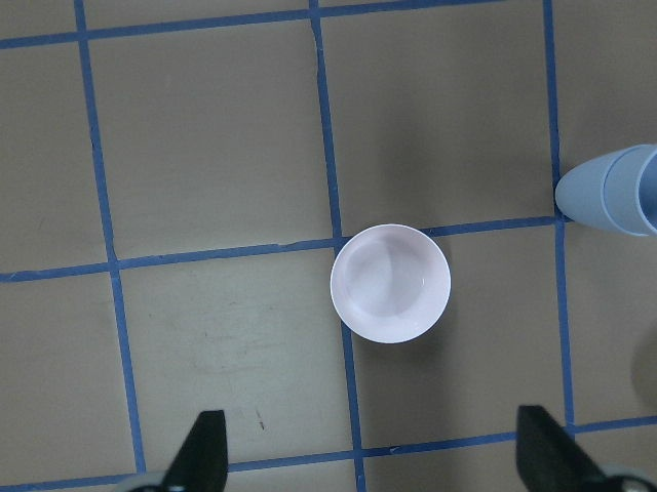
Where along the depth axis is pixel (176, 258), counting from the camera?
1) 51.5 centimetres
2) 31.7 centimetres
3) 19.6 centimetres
1) 51.5 centimetres
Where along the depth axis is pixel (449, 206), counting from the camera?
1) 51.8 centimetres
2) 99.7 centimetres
1) 51.8 centimetres
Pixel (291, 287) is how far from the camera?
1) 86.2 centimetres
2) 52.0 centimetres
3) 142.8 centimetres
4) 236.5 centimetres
2) 52.0 centimetres
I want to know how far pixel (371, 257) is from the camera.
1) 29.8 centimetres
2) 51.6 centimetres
2) 51.6 centimetres
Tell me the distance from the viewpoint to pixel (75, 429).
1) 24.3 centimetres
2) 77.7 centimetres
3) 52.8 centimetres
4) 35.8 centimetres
3) 52.8 centimetres
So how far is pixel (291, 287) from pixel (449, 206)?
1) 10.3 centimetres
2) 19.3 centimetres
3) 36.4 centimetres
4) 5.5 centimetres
2) 19.3 centimetres
